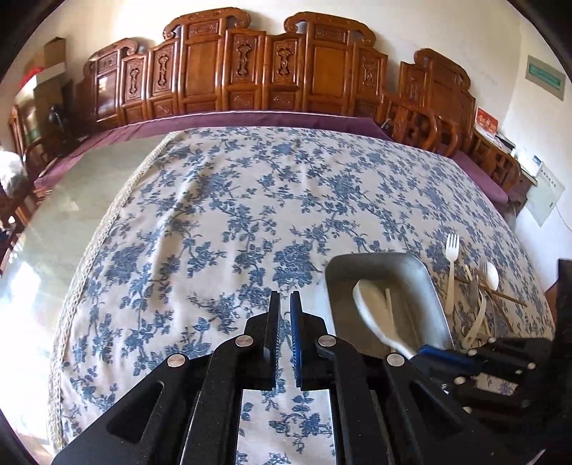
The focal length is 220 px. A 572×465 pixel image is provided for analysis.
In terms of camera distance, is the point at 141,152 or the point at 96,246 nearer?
the point at 96,246

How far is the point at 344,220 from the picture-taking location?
32.5 cm

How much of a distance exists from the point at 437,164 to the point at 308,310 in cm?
65.4

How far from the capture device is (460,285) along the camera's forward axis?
25.9 centimetres

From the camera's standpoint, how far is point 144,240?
271mm

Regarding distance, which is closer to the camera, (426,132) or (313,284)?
(313,284)

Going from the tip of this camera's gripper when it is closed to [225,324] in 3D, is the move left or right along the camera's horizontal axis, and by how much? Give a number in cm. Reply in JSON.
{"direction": "left", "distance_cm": 6.1}

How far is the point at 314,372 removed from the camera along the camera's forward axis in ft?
0.223

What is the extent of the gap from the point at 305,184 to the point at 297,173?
40 millimetres

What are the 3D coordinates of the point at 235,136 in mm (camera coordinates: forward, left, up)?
(505, 129, 272)

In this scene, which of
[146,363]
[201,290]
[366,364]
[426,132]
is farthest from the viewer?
[426,132]

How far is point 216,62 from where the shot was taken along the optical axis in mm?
861

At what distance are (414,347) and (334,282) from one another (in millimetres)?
125

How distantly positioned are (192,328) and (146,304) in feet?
0.221

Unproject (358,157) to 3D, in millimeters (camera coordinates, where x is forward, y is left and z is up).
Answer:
(479, -175, 205)

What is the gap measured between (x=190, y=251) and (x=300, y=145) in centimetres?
36.8

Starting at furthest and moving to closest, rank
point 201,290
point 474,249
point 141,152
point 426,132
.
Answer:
point 426,132 > point 141,152 > point 474,249 > point 201,290

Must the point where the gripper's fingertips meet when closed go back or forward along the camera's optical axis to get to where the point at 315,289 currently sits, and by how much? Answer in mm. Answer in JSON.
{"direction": "forward", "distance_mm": 115}

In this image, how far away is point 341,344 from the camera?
0.078 m

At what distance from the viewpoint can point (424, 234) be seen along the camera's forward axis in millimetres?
325

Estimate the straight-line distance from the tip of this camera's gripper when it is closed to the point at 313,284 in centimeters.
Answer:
12.5

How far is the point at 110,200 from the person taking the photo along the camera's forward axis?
32.5 centimetres

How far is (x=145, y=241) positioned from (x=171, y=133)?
0.412 metres

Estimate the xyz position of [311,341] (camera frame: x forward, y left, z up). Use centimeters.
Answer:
(8.1, -1.0, -3.9)

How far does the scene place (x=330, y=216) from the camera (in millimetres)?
328

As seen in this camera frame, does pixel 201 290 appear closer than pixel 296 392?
No

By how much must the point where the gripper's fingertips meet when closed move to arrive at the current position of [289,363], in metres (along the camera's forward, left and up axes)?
(0.059, -0.004, -0.081)
